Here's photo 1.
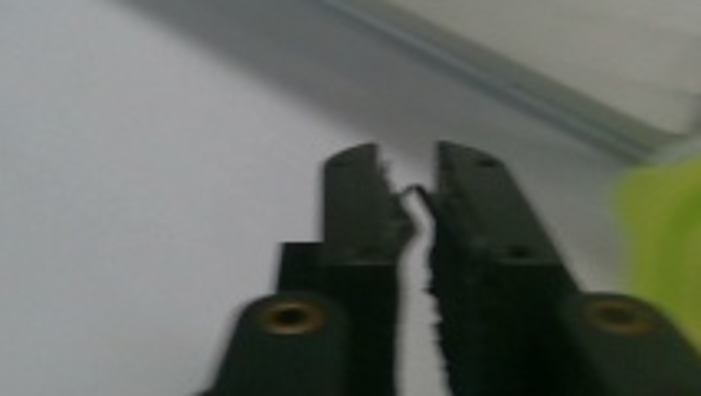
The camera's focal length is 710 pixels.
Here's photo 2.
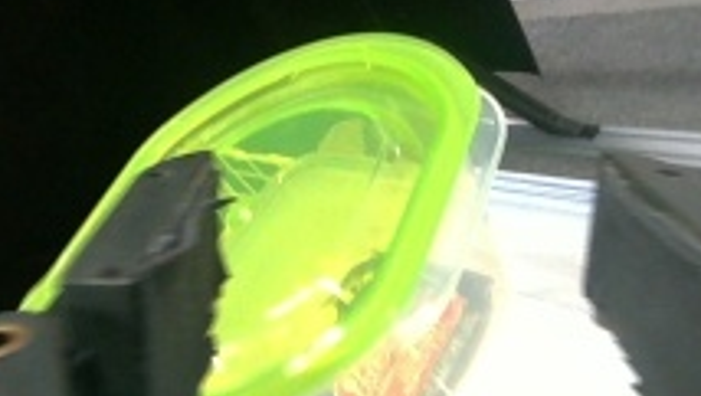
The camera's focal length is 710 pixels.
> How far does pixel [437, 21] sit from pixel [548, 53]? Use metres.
0.436
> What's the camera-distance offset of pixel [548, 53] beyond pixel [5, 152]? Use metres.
0.598
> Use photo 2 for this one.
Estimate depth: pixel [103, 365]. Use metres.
0.074
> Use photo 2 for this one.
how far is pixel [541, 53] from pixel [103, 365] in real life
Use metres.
1.826
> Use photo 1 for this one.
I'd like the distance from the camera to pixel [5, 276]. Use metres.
0.198
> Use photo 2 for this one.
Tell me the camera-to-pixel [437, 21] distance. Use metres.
1.470
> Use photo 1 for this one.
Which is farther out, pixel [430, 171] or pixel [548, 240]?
pixel [430, 171]
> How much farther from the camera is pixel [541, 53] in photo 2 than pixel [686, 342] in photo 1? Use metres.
1.717
